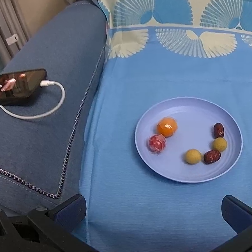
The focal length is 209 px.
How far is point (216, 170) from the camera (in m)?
0.347
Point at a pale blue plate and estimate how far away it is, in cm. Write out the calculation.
Location: (229, 116)
Endpoints: (135, 129), (241, 151)
Span in the image = sqrt((241 - 135)^2 + (151 - 129)^2) = 108 px
Actual span: about 19.9 cm
Depth = focal length * actual span / span in the image = 209 * 19.9 / 108 = 38.5 cm
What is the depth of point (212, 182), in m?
0.340
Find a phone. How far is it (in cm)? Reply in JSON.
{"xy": [6, 87], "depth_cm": 26.7}
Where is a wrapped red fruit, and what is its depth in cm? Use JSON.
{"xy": [157, 143], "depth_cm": 36.7}
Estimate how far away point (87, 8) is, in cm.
53.9
